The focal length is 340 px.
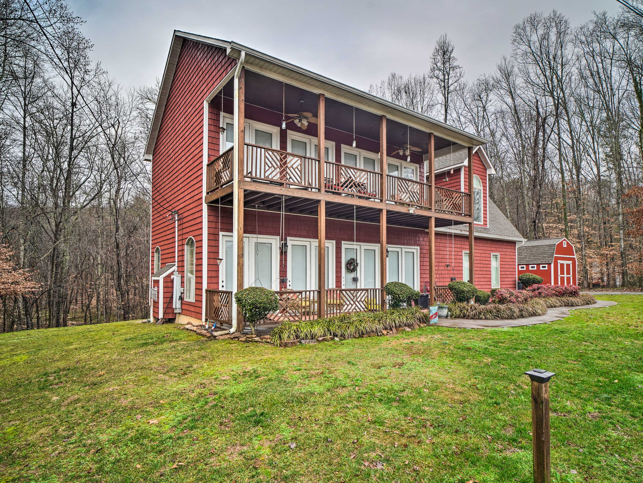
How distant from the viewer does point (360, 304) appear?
9.81 meters

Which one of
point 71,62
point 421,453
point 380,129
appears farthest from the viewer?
point 71,62

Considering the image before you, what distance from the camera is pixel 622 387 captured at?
450cm

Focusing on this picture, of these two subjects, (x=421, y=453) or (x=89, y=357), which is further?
(x=89, y=357)

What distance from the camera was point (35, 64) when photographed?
12974 mm

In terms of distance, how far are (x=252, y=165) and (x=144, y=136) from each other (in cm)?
1671

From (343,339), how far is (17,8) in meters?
7.76

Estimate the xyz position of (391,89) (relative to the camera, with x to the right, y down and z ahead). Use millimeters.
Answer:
(6056, -13139, 29003)

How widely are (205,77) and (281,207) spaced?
4.47 meters

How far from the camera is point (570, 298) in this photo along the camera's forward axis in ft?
45.8

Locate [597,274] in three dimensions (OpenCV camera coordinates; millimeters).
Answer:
(24517, 2948, 29201)

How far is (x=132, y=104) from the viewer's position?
20.2 meters

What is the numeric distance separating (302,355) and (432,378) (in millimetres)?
2489

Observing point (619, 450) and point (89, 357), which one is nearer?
point (619, 450)

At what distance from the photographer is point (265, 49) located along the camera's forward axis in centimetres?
2231

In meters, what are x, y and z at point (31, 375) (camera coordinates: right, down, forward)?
(-4.73, 2.18, 5.64)

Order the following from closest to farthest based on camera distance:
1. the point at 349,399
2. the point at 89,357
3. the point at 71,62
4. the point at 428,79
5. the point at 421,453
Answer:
the point at 421,453 → the point at 349,399 → the point at 89,357 → the point at 71,62 → the point at 428,79

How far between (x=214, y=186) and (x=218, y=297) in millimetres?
3018

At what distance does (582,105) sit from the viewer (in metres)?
25.8

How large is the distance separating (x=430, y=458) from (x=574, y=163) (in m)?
31.7

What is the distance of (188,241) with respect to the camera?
1087cm

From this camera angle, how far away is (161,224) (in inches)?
526
